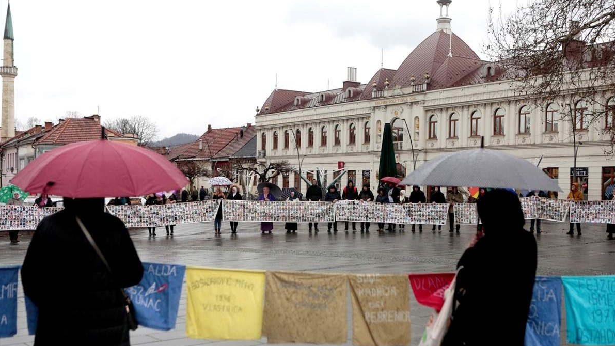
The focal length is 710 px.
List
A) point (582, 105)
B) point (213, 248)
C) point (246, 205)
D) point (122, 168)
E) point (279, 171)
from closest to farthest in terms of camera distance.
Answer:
point (122, 168)
point (213, 248)
point (246, 205)
point (582, 105)
point (279, 171)

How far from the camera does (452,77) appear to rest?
63.1 metres

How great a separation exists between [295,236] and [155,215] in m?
5.22

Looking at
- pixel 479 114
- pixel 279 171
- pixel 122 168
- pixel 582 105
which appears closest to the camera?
pixel 122 168

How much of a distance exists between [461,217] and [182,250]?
13.0 metres

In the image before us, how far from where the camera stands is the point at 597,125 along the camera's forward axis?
4930 centimetres

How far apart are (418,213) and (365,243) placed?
22.9ft

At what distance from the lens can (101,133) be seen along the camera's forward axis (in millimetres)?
5297

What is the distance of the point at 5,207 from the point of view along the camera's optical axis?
22.7 m

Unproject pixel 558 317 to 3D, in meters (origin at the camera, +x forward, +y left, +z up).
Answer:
(5.95, -2.12, -1.22)

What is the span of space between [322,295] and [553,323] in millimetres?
1934

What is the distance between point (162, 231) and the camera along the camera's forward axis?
29066 mm

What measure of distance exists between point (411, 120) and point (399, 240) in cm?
4280

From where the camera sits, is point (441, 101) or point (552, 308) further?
point (441, 101)

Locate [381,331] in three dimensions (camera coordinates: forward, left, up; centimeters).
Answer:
(608, -64, -136)

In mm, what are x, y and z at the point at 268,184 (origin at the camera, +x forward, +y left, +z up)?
(28360, 1556, -446)

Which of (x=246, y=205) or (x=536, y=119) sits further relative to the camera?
(x=536, y=119)

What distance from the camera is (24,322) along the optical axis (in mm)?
8455

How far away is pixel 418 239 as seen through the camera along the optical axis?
23468 mm

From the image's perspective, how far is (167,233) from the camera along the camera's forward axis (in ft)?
84.1

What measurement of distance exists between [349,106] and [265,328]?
6642cm

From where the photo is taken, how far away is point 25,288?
475cm

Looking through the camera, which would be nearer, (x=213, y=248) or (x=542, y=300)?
(x=542, y=300)
